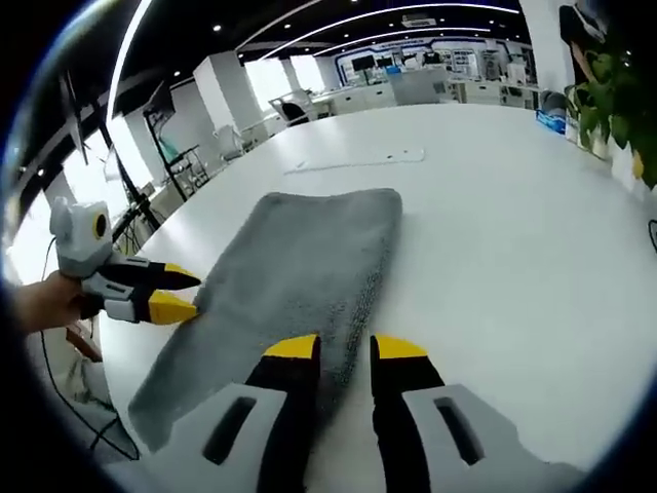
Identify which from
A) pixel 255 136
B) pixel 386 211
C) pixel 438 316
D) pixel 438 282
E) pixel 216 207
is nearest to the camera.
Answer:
pixel 438 316

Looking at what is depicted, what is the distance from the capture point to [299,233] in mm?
223

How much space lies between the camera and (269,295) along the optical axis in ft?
0.59

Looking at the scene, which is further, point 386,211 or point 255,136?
point 255,136

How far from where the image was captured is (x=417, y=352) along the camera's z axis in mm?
83

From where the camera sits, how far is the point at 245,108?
3.49 m

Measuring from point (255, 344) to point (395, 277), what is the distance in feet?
0.41

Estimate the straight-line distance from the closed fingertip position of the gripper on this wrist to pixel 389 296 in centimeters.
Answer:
4.6

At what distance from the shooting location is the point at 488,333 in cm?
11.3

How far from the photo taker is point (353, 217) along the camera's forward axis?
8.44 inches

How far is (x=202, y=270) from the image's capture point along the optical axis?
0.865 feet

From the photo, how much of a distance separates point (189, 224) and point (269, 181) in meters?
0.23

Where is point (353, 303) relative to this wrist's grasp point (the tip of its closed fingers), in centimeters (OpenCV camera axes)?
(-0.2, -1.1, 2.0)

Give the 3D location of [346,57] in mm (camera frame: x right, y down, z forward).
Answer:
(211, -5832, 5081)

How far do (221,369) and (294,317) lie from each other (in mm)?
80

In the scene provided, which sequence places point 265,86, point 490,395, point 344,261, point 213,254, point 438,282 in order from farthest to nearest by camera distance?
point 265,86 > point 213,254 > point 344,261 > point 438,282 > point 490,395

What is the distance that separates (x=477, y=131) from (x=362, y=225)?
40.1 centimetres

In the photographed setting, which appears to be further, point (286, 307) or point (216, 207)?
point (216, 207)

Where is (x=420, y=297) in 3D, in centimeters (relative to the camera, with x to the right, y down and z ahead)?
(6.1, 4.3, 15.3)

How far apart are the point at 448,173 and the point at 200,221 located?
485 millimetres

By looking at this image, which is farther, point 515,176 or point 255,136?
point 255,136

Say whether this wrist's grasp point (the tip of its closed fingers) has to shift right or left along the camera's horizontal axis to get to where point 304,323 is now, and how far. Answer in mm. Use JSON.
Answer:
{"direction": "left", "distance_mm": 37}

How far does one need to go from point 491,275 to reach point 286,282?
0.17 metres

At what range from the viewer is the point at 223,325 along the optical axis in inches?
6.54

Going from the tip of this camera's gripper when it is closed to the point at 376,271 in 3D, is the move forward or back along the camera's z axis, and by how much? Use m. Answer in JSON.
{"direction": "forward", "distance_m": 0.035}

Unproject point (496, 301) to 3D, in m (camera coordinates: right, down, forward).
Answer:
(0.117, 0.045, 0.127)

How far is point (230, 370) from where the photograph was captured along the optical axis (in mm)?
133
